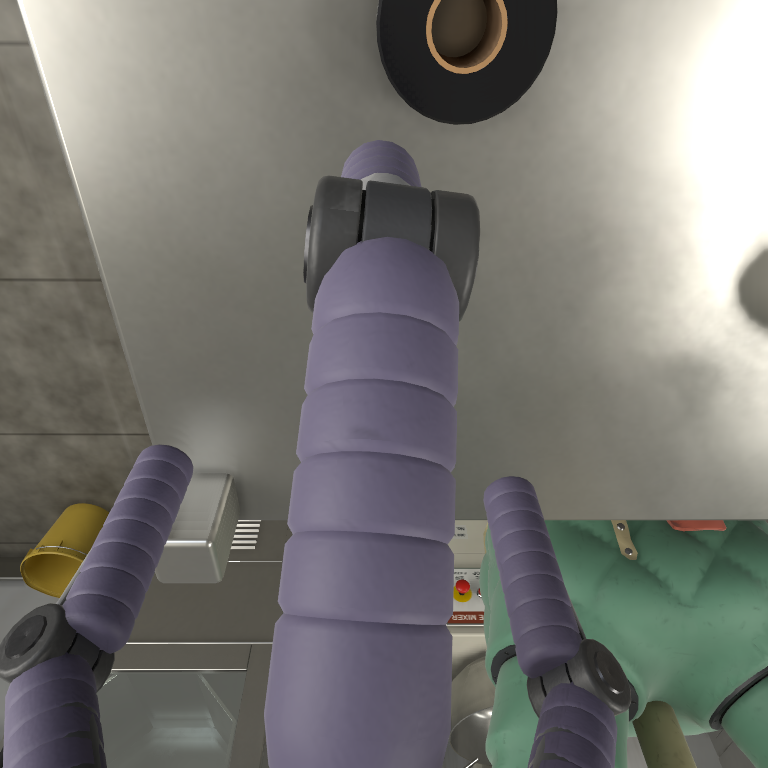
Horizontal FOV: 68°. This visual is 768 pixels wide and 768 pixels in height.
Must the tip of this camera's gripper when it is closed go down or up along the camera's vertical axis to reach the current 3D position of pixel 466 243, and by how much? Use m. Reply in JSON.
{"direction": "up", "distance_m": 0.019}

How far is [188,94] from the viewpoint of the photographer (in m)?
0.212

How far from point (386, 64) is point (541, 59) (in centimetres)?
4.9

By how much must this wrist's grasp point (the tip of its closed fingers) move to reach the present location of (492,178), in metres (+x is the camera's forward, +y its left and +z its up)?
(0.100, -0.052, 0.090)

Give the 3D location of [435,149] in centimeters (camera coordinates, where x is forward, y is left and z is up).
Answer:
(22.4, -2.0, 9.3)

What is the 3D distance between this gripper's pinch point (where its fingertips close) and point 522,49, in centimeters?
13.2

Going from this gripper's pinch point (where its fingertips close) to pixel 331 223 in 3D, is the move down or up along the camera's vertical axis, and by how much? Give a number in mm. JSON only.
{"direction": "up", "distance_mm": 21}

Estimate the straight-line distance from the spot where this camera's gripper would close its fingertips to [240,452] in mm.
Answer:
204

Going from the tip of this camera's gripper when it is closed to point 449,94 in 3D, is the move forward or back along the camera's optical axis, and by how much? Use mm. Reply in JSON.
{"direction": "forward", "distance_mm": 55}

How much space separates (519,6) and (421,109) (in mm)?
40

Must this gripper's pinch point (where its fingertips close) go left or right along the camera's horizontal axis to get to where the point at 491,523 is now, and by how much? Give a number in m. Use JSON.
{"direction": "right", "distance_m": 0.035}

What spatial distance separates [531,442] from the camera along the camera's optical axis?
1.035 ft

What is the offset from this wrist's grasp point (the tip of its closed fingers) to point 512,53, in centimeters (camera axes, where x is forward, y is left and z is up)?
(4.8, -4.8, 11.1)

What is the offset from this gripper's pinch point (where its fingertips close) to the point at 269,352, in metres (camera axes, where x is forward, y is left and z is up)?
(0.149, 0.049, 0.022)

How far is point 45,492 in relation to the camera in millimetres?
2184

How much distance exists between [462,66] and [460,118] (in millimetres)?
15

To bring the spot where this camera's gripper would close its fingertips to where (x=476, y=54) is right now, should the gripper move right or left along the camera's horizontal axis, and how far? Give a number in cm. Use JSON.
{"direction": "right", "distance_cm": 3.9}

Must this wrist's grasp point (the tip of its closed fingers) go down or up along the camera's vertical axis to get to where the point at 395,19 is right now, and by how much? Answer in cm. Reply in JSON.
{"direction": "up", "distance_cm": 11.8}

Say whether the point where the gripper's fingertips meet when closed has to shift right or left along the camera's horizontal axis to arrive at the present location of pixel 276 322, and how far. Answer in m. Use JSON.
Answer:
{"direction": "left", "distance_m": 0.044}

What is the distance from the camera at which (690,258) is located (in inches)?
9.92
